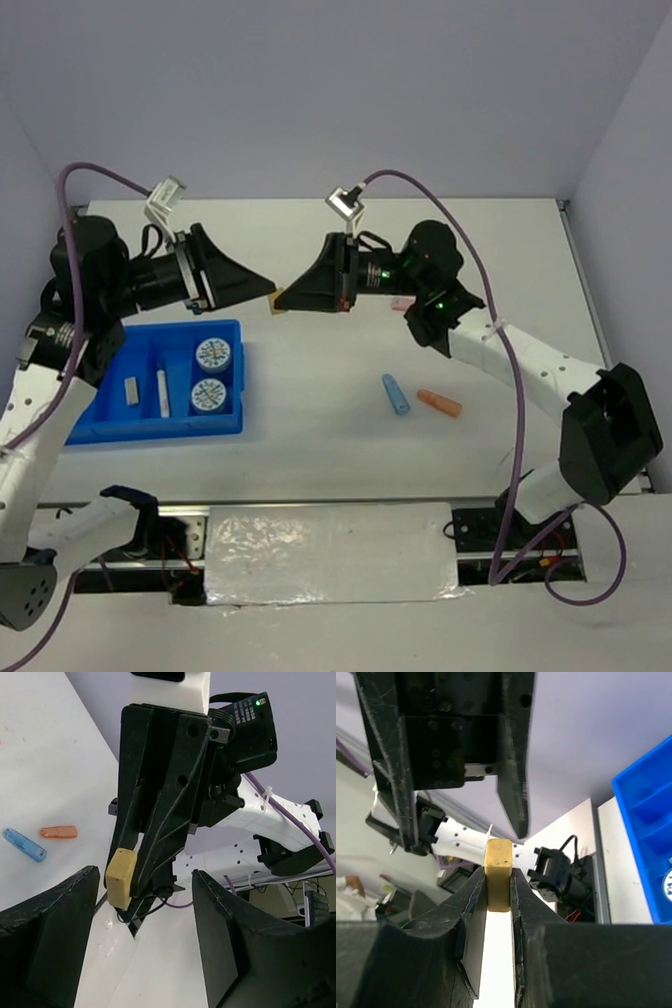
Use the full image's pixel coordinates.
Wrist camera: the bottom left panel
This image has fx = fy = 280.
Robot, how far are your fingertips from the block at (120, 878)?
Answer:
1.7 cm
